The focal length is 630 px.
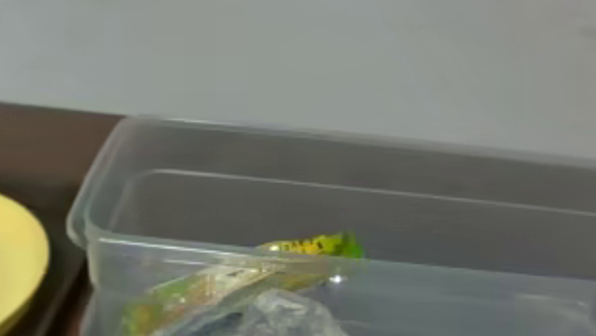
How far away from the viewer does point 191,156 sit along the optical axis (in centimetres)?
36.0

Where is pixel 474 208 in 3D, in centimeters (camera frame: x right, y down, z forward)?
(10.3, 2.5, 38.2)

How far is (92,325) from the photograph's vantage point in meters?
0.331

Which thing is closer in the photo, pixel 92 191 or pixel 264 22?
pixel 92 191

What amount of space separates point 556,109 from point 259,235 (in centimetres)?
35.4

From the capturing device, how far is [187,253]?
0.258m

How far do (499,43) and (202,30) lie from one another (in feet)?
0.860

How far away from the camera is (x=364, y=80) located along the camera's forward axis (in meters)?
0.593

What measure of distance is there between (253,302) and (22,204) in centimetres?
23.3

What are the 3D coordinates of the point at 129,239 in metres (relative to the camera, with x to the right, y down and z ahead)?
(-0.069, 0.029, 0.251)

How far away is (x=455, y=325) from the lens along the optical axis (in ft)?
0.928

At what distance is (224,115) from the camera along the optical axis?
609mm

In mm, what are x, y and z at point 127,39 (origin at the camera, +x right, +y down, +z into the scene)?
(-157, -117, 575)

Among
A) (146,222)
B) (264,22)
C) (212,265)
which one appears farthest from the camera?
(264,22)

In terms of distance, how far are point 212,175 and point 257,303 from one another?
4.12 inches

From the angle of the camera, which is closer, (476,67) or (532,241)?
(532,241)

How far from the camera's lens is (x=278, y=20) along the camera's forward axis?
56.8 cm

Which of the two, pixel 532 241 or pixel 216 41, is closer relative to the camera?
pixel 532 241

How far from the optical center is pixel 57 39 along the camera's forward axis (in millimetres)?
575

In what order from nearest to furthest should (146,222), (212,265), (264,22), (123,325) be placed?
(212,265) → (123,325) → (146,222) → (264,22)

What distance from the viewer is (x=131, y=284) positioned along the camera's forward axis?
271 millimetres

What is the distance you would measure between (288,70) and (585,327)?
371 mm

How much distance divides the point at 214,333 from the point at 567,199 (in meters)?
0.222
